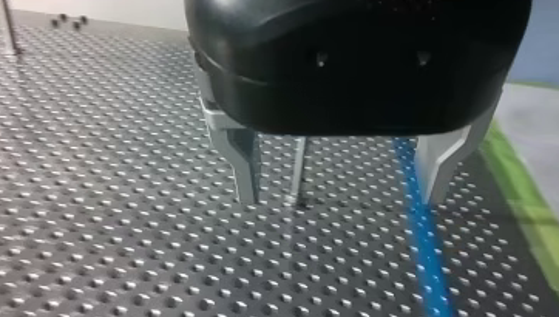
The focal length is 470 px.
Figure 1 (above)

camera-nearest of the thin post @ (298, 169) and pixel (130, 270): pixel (130, 270)
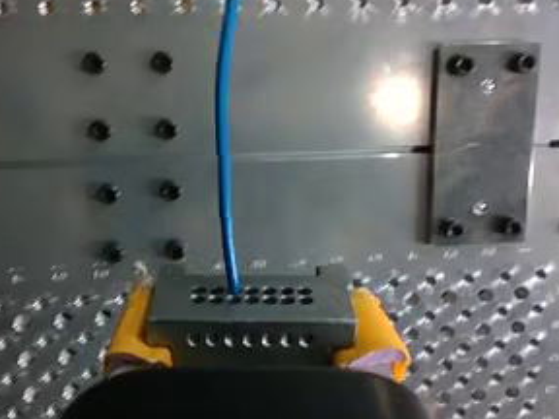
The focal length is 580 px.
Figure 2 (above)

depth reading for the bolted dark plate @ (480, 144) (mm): 295
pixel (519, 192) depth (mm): 303
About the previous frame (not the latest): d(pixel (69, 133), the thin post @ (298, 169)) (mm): 225
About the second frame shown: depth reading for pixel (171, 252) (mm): 288
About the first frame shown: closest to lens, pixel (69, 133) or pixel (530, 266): pixel (530, 266)
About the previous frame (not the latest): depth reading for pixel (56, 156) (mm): 413
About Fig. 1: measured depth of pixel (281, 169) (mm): 435
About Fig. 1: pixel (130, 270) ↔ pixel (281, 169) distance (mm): 170
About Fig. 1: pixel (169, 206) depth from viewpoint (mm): 373
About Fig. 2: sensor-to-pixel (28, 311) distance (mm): 284
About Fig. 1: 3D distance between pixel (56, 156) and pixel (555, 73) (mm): 833
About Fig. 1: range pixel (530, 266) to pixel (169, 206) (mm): 287
